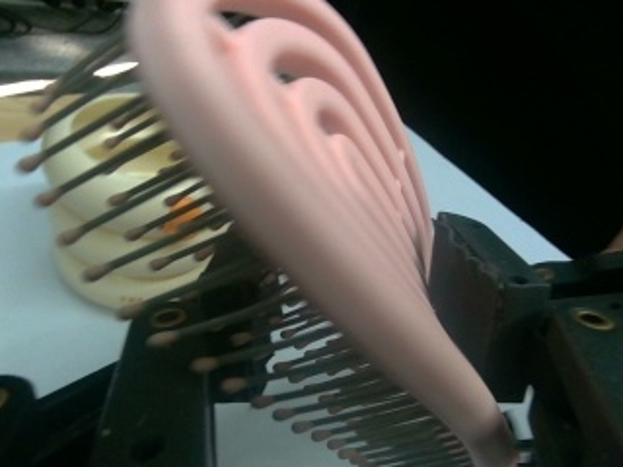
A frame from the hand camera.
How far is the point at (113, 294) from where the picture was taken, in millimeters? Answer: 239 mm
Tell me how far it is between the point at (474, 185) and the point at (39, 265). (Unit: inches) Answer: 18.0 in
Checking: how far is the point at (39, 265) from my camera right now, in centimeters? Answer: 26.0 cm
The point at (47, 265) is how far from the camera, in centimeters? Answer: 26.2 cm
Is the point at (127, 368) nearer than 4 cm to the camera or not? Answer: no
